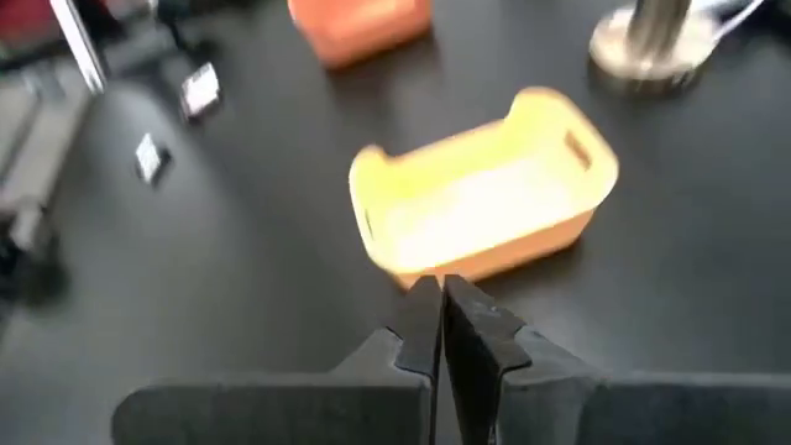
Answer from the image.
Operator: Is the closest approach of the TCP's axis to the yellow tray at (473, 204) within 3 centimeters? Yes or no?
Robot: no
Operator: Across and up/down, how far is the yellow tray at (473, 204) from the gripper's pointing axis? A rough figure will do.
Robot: Move 5 centimeters right and 4 centimeters down.
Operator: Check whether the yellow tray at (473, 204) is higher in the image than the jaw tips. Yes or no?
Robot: Yes.
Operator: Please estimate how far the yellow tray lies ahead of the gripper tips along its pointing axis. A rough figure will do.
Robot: Estimated 20 centimeters.
